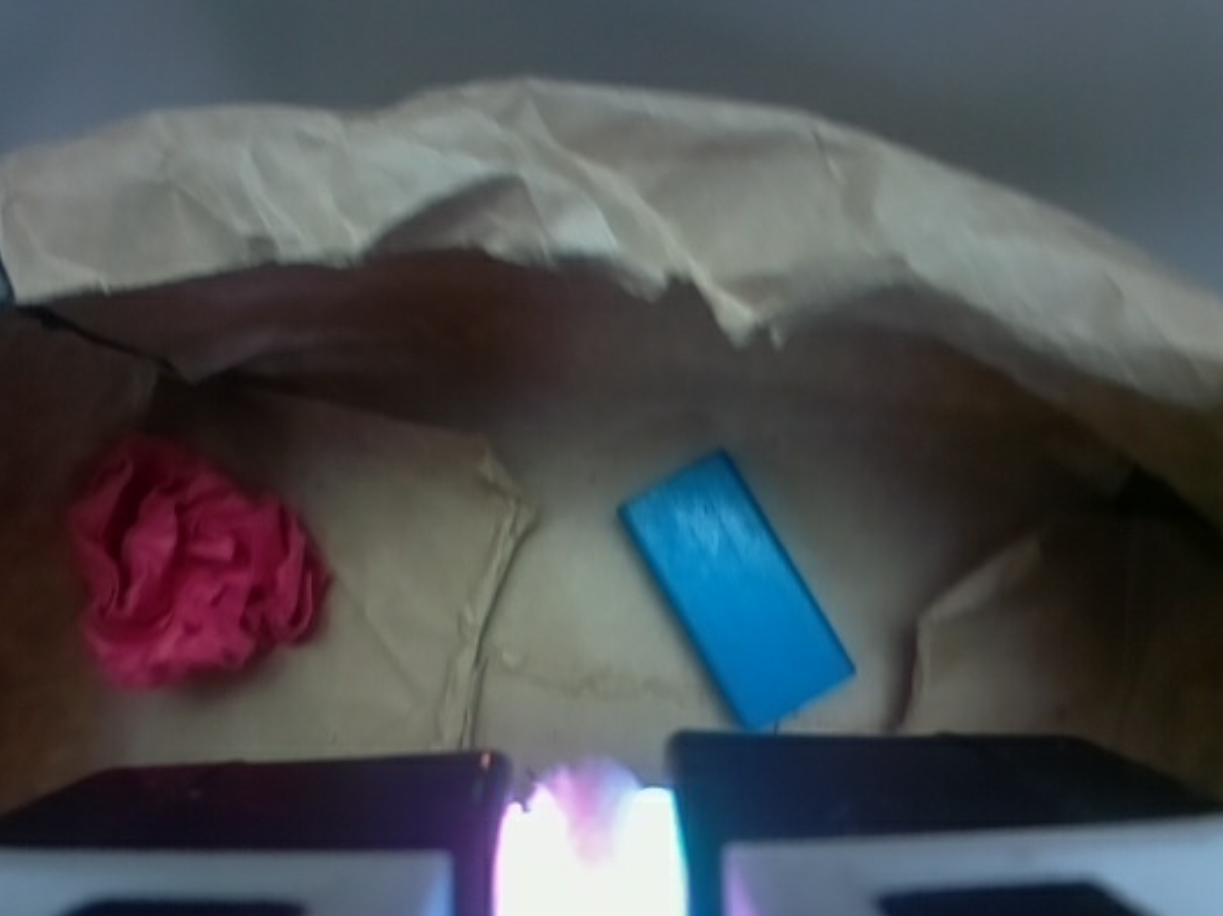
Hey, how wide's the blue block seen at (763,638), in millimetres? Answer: 28 mm.
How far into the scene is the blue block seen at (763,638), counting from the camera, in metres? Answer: 0.171 m.
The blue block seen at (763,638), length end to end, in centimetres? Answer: 5.8 cm.
